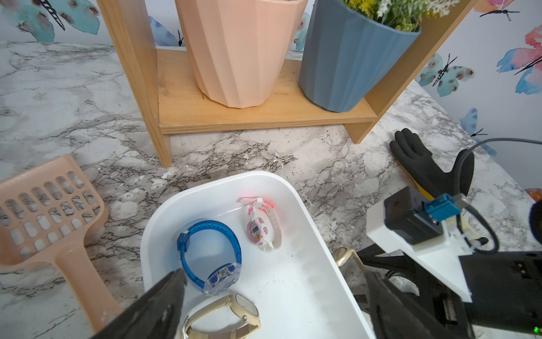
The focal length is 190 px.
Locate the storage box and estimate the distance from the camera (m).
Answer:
(292, 281), 0.239 m

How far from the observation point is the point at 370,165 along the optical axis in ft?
1.243

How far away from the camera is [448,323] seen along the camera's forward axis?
152 mm

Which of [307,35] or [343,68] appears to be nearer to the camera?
[343,68]

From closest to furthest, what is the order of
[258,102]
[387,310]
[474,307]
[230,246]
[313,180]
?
1. [387,310]
2. [474,307]
3. [230,246]
4. [258,102]
5. [313,180]

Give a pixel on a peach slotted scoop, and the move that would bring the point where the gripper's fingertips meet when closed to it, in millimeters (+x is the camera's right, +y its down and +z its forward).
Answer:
[50,211], offset (-254, -10, 120)

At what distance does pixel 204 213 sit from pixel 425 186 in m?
0.394

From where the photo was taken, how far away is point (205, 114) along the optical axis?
0.241 meters

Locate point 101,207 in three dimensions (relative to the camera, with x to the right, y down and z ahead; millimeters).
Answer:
(-191, 36, 210)

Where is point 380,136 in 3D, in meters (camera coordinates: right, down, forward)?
(0.247, -0.078, 0.436)

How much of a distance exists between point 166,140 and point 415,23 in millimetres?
343

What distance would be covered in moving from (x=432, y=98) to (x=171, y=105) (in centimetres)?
76.0

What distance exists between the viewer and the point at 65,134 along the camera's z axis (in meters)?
0.263

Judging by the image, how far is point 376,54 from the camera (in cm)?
22.5

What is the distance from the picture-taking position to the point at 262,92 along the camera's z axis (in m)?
0.245

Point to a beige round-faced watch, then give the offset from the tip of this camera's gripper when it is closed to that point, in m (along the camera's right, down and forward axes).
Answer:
(346, 254), offset (0.092, 0.046, 0.144)

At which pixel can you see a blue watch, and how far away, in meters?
(211, 252), 0.230 meters

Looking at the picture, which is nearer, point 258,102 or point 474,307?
point 474,307

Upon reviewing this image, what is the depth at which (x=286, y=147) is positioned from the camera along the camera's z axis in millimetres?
351

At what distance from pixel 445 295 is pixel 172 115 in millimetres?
318

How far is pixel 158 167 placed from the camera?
0.272 metres
